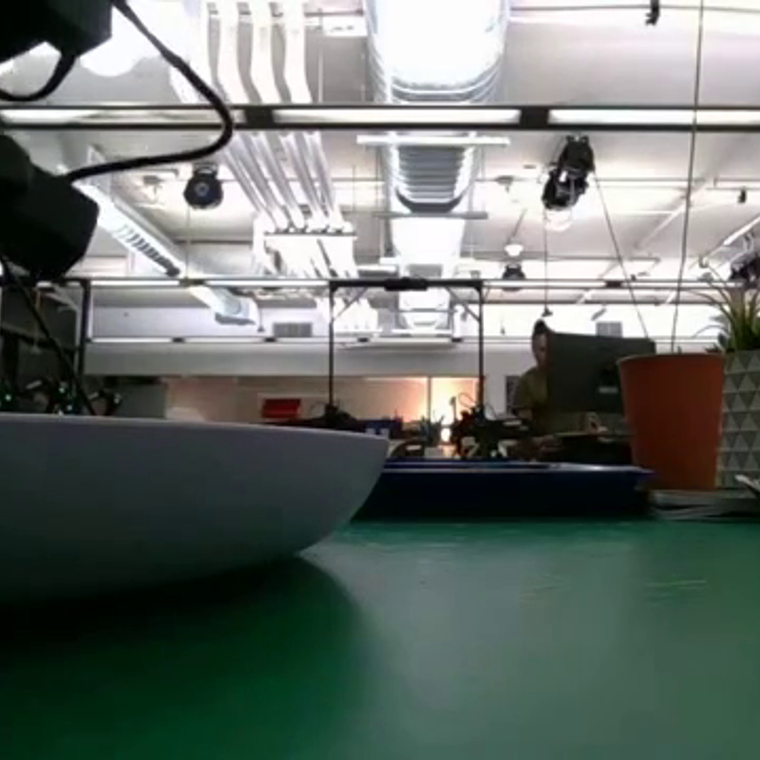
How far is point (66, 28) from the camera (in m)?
0.286
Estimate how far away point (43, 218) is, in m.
0.320
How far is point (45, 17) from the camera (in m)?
0.277
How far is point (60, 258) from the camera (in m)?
0.342
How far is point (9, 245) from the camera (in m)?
0.336
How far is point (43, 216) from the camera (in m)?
0.320
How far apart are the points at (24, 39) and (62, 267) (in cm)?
10.6
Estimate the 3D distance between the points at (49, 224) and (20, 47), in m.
0.075
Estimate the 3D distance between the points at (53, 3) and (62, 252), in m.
0.112
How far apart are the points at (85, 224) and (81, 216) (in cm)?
0.4
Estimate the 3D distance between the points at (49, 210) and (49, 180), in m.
0.015
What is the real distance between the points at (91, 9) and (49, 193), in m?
0.084
